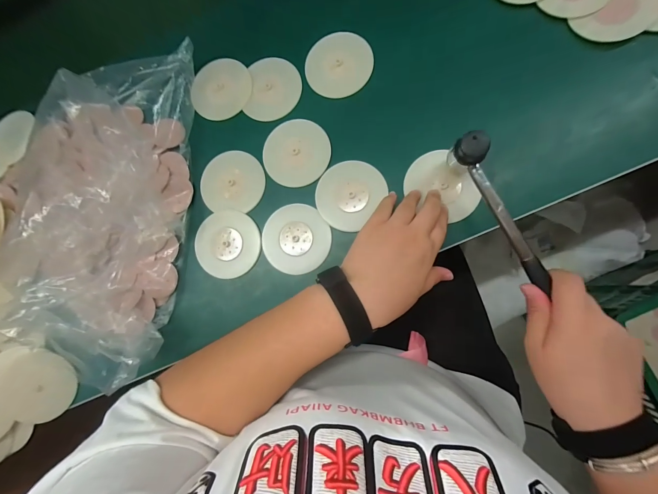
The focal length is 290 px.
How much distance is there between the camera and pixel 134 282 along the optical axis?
0.374 m

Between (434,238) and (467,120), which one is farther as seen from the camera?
(467,120)

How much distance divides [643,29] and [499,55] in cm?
13.9

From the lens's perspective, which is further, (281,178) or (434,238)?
(281,178)

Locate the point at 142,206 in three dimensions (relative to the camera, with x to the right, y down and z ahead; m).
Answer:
(-0.217, -0.048, 0.344)

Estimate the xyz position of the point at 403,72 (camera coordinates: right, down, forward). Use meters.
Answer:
(0.103, -0.244, 0.411)

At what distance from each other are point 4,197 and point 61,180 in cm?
9.6

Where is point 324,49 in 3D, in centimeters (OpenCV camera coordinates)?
(-0.6, -24.8, 37.0)

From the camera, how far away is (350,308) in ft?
0.844

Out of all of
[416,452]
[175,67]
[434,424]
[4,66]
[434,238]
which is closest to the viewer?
[416,452]

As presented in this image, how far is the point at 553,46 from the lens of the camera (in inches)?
13.90

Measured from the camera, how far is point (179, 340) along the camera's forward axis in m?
0.363

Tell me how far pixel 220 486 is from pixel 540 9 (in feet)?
1.832

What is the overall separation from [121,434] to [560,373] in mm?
362

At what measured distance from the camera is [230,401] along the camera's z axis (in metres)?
0.249

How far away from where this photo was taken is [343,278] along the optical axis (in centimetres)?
26.5

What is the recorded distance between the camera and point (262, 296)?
367 mm

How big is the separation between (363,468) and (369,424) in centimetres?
3.3

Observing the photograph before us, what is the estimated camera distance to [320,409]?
218mm

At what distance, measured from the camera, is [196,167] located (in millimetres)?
386

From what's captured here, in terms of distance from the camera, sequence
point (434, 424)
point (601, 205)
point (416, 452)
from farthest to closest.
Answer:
point (601, 205) > point (434, 424) > point (416, 452)

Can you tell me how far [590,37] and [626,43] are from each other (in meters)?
0.036

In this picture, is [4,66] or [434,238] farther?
[4,66]
